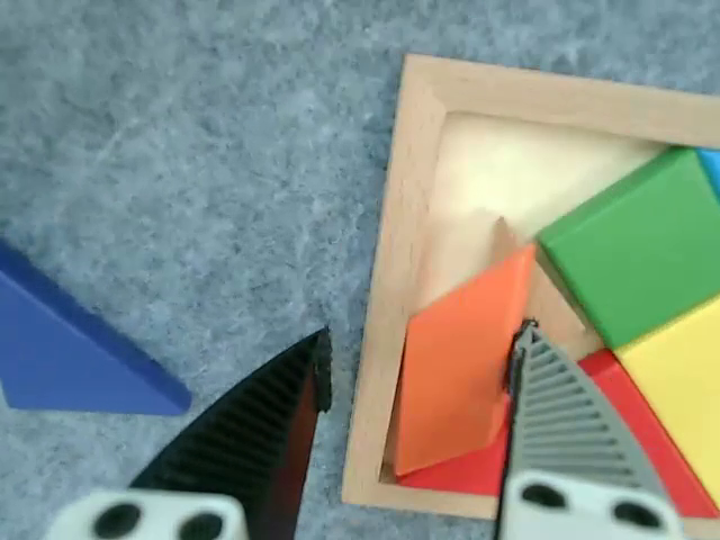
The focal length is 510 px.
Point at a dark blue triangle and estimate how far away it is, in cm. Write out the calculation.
Pixel: (68, 354)
Edges: (27, 408), (99, 317)
Apparent span = sqrt((99 - 27)**2 + (408 - 317)**2) = 116 px
True span ~ 3.0 cm
Distance = focal length * true span / apparent span = 510 * 3.0 / 116 = 13.2 cm
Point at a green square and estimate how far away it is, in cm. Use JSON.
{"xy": [641, 253], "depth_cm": 11.4}
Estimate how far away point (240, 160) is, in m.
0.117
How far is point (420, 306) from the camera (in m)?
0.128
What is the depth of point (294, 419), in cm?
9.9
